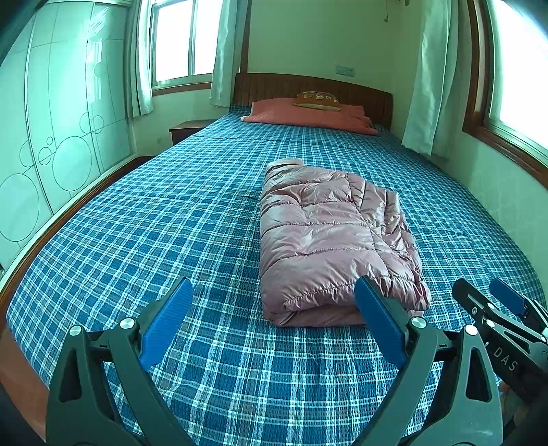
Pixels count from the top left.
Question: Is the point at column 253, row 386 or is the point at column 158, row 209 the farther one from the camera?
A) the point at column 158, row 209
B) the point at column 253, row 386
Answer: A

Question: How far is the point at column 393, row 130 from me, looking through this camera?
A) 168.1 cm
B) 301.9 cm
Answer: A

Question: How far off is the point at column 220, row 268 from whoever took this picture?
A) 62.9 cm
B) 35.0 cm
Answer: B

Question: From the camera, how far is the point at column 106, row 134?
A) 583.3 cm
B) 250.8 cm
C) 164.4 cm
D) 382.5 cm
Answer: C

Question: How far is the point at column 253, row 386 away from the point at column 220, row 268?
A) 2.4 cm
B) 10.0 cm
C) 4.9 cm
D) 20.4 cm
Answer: D

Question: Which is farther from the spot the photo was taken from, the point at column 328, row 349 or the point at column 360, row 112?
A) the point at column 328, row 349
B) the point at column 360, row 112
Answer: B

